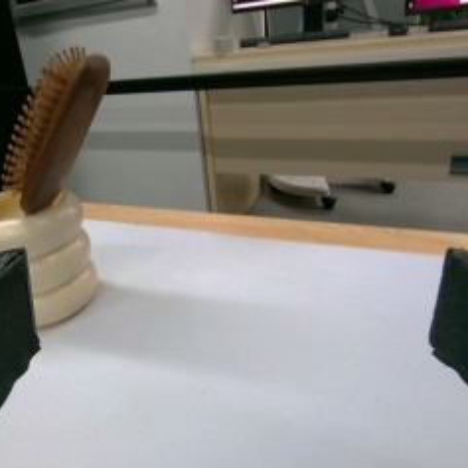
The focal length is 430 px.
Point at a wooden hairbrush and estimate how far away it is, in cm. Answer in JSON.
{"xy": [70, 89], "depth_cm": 28.2}
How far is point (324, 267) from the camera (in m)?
0.40
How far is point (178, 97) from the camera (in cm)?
152.1
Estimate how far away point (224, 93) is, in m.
1.47
